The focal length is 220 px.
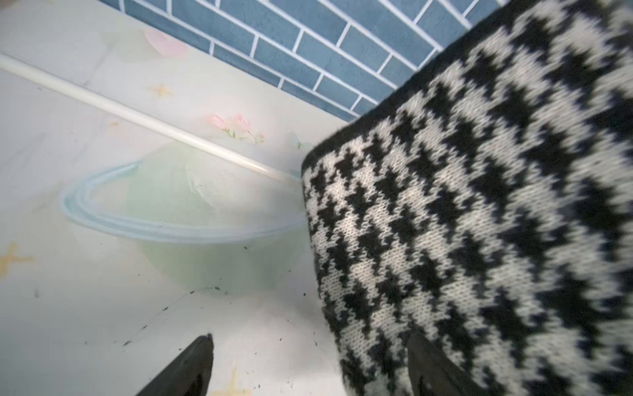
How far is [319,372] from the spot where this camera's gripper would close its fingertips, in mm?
154

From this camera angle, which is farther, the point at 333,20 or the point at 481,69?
the point at 333,20

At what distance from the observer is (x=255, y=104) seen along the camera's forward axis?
353 millimetres

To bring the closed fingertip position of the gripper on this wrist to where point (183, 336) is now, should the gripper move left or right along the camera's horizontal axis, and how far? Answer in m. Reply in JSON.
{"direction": "left", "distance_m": 0.101}

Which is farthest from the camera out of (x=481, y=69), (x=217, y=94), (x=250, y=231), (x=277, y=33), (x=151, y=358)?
(x=277, y=33)

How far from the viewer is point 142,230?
20.0cm

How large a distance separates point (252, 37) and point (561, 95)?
1.288ft

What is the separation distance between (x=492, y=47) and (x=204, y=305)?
10.55 inches

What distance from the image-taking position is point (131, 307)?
0.17 metres

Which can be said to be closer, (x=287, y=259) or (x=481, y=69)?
(x=481, y=69)

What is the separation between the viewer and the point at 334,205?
0.19 m

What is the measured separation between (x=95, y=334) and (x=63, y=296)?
3.4 cm

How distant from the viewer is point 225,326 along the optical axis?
0.639 feet

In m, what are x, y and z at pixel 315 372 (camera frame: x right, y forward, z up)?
(0.006, 0.214, -0.144)

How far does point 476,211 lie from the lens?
0.13 meters

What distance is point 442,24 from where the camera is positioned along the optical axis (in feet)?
1.18

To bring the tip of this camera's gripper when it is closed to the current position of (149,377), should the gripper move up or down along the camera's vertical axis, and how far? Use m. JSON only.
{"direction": "down", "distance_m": 0.058}

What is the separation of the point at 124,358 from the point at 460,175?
0.25m

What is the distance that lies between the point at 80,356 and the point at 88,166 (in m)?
0.15

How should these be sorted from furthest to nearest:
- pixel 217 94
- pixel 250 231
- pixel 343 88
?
pixel 343 88 → pixel 217 94 → pixel 250 231

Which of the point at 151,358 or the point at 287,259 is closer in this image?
the point at 151,358

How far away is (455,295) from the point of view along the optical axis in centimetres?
13.8

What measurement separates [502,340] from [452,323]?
2.4 cm

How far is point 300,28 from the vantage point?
35.1 centimetres

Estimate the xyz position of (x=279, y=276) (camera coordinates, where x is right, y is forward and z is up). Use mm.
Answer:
(-33, 242, -65)

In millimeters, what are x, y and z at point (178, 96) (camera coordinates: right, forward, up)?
(-169, 287, 141)

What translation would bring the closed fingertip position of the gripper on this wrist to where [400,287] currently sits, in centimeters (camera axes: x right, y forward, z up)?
(6.5, 6.1, 0.1)
